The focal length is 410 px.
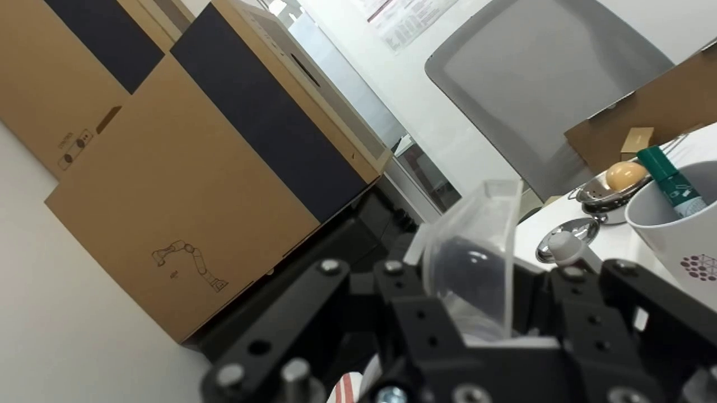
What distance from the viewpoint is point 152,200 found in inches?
42.28

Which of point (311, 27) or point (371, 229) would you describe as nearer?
point (371, 229)

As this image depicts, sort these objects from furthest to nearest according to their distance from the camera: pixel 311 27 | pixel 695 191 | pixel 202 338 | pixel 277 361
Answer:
1. pixel 311 27
2. pixel 202 338
3. pixel 695 191
4. pixel 277 361

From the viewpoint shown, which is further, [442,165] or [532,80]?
[442,165]

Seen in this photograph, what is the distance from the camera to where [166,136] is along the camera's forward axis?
3.353 feet

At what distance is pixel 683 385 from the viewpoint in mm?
101

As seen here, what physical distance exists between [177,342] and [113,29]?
86.3 centimetres

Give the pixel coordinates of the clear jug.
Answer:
(480, 245)

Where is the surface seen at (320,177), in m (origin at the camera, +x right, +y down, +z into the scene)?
(-0.090, -0.058, 0.973)

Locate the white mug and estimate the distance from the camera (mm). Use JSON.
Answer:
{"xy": [671, 249], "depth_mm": 325}

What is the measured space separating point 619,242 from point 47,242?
1301mm

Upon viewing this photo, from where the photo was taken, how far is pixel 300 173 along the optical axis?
97.9cm

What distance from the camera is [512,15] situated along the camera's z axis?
109.6 centimetres

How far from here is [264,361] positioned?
88 mm

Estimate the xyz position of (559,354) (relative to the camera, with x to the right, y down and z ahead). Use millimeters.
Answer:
(45, 34, 92)

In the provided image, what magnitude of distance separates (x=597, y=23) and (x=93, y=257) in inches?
59.32

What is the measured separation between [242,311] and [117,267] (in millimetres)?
372

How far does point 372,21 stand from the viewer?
338.4cm

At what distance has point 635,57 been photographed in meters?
1.067
